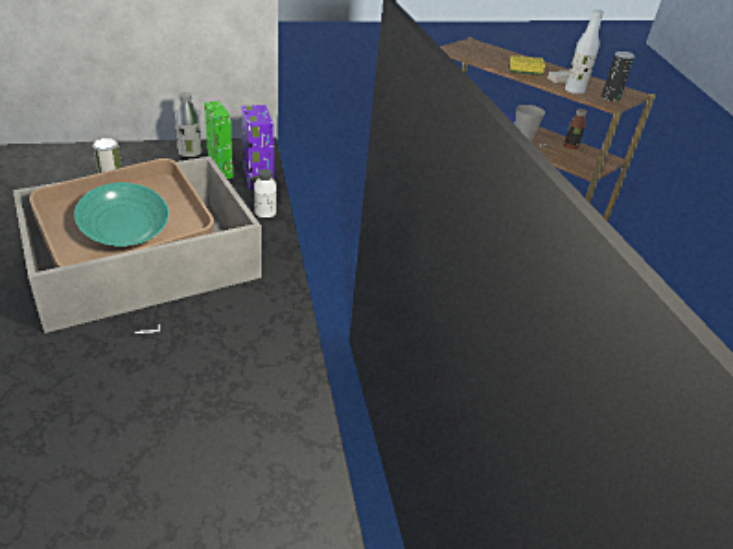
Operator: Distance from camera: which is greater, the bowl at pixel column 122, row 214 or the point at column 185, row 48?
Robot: The point at column 185, row 48
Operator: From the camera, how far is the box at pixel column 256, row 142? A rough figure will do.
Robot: 1.4 m
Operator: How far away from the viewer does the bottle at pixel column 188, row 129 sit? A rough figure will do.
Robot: 1.5 m
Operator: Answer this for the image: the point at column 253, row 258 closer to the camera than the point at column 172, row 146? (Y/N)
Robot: Y
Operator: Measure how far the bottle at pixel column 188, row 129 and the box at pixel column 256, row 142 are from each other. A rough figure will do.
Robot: 0.2 m
